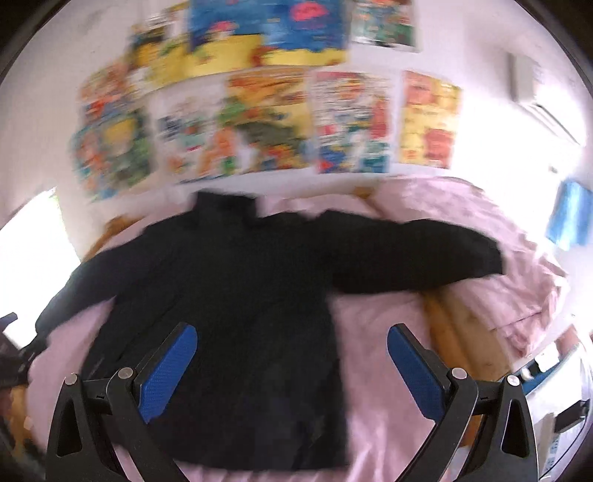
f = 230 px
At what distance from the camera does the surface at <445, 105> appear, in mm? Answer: 547 millimeters
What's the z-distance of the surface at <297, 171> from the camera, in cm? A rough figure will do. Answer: 74 centimeters
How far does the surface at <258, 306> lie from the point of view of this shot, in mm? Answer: 417 millimeters
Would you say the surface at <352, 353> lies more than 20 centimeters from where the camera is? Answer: yes
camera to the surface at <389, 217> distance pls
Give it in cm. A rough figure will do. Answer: 56 centimeters
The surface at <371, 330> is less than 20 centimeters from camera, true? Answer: no
